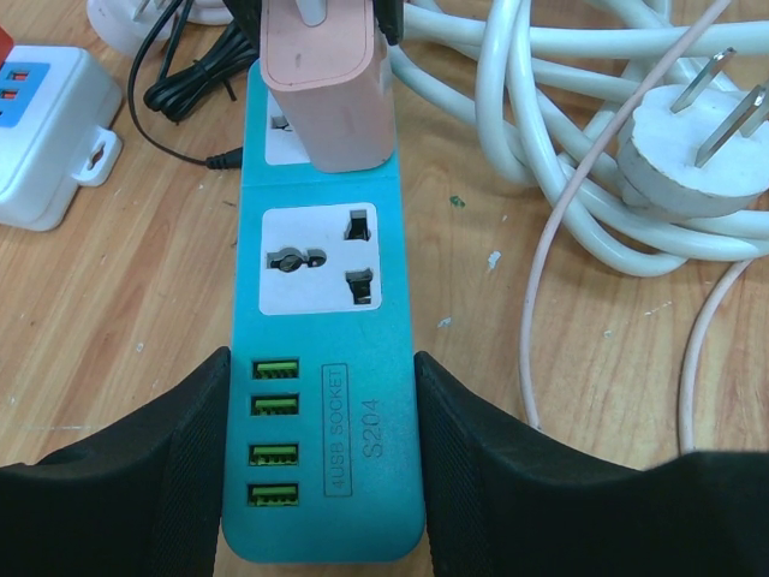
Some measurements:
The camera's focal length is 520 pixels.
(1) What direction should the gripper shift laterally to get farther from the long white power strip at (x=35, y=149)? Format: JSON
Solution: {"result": "right"}
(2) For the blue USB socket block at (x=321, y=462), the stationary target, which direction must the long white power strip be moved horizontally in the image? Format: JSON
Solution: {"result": "right"}
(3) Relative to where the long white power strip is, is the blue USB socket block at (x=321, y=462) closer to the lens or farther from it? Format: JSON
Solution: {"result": "closer"}
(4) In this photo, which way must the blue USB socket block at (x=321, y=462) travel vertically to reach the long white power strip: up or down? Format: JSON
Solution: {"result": "up"}
